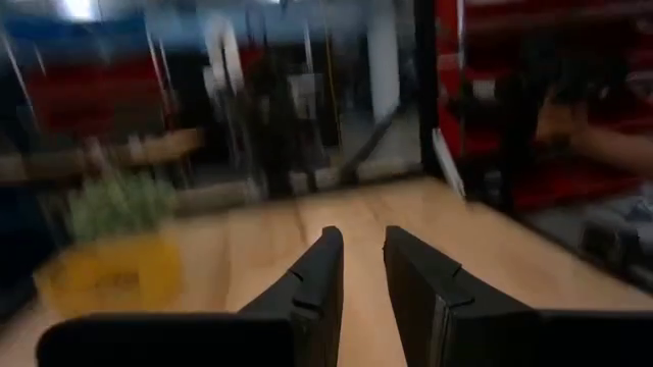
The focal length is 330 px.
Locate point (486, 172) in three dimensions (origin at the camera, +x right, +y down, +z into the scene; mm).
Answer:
(394, -34, 824)

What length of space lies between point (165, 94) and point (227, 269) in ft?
9.803

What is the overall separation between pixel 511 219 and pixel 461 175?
0.932 ft

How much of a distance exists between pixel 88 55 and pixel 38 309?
3178mm

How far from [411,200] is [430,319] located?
615mm

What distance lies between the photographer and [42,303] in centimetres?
45.3

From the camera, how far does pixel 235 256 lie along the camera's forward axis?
518 millimetres

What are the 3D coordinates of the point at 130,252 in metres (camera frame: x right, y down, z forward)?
(-0.293, 0.097, 0.484)

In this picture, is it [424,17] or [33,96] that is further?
[33,96]

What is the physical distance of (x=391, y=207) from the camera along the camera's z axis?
25.26 inches

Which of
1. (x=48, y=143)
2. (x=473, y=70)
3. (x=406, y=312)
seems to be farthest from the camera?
(x=48, y=143)

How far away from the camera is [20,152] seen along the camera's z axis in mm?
2412

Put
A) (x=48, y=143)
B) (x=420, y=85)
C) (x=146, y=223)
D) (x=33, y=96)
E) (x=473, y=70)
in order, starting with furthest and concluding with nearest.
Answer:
(x=33, y=96) → (x=48, y=143) → (x=473, y=70) → (x=420, y=85) → (x=146, y=223)

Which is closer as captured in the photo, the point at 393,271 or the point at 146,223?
the point at 393,271

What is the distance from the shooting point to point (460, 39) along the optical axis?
1433mm

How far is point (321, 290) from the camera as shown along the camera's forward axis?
66 mm

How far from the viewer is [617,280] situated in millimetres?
365

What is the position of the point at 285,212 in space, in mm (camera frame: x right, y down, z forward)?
(-89, 53, 677)

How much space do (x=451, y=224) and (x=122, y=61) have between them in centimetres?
327.7

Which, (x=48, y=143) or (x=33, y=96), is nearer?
(x=48, y=143)

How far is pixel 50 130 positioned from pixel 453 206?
2.961 metres

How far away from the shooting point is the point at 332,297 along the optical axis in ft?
0.225

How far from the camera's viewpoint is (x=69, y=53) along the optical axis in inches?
109.72
